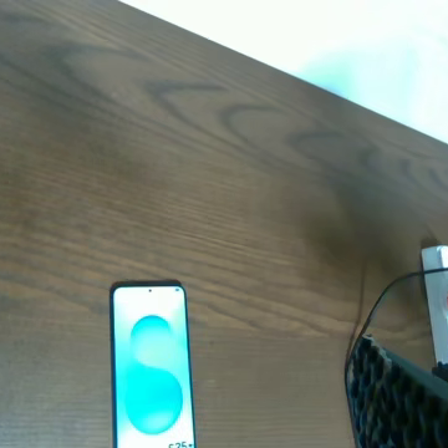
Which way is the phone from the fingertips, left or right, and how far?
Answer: left 0.8 in
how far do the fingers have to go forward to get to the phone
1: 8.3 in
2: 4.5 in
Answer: 1
